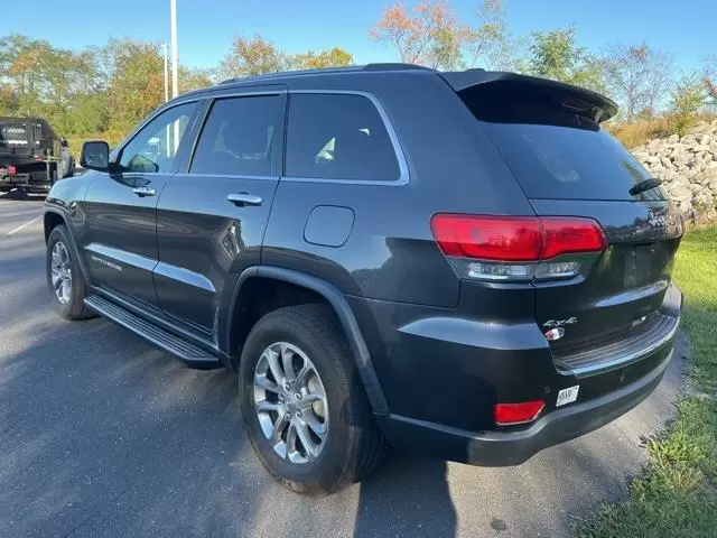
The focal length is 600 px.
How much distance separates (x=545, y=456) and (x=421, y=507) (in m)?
0.89

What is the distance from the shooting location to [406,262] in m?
2.32

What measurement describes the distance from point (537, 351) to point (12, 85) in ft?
191

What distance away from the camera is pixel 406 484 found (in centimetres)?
299

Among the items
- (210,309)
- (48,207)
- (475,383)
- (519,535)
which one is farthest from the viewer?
(48,207)

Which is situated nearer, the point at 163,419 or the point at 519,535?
the point at 519,535

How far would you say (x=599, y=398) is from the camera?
2.53 meters

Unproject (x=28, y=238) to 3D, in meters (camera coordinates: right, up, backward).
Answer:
(-5.38, 0.50, -9.75)

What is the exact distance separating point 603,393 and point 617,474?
34.2 inches

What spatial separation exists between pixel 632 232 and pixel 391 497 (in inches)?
65.0

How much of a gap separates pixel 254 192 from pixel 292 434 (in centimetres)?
123

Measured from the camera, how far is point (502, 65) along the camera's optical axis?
30.6 m

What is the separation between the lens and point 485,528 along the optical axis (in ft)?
8.80

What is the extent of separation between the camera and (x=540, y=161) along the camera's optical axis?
8.07 feet

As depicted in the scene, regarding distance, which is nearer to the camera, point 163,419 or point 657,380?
point 657,380

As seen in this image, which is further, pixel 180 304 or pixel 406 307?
pixel 180 304

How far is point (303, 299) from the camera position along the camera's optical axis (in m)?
3.03

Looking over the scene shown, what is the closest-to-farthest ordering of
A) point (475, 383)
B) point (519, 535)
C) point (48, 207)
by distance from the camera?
point (475, 383)
point (519, 535)
point (48, 207)

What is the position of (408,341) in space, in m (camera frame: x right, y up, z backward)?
(0.19, -0.28, -2.31)

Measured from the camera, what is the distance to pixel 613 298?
99.9 inches

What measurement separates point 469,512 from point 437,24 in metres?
35.8

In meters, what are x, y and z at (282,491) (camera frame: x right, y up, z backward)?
(-0.37, -1.08, -2.92)

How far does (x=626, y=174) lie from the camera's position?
9.55 ft
